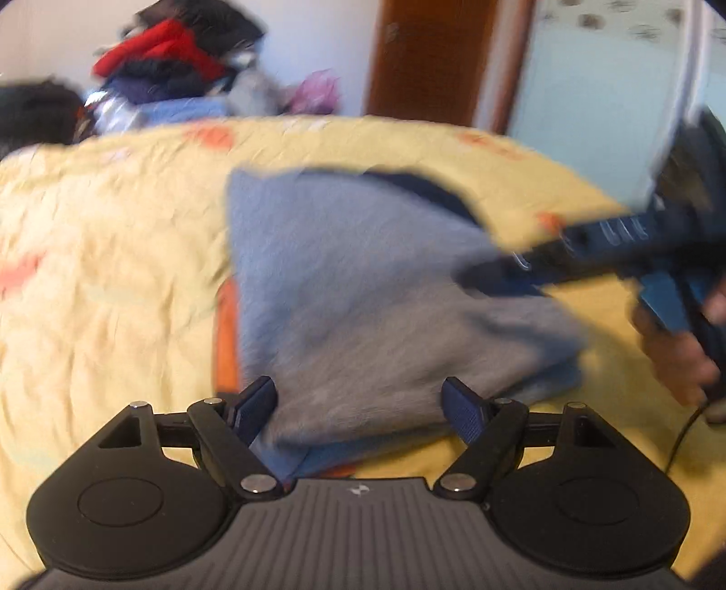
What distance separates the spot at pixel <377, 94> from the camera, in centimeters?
216
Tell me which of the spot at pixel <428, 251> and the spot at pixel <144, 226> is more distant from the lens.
spot at pixel <144, 226>
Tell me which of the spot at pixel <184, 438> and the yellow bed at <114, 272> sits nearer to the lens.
spot at pixel <184, 438>
